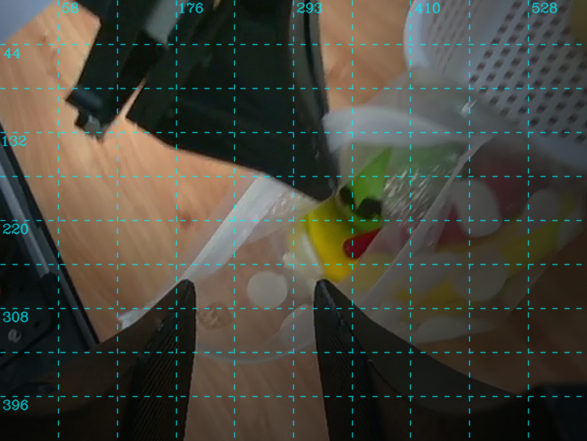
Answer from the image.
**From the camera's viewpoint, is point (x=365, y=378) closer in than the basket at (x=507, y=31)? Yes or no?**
Yes.

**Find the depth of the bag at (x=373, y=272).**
Approx. 236 millimeters.

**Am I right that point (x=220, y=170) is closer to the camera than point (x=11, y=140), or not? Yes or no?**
Yes.

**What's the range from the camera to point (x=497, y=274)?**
Approx. 272 millimeters.

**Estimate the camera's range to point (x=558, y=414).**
Approx. 34 millimeters.

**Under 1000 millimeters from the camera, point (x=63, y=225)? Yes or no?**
Yes.

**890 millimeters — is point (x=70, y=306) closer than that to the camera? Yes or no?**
Yes.

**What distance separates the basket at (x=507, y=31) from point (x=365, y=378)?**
Approx. 398 millimeters.

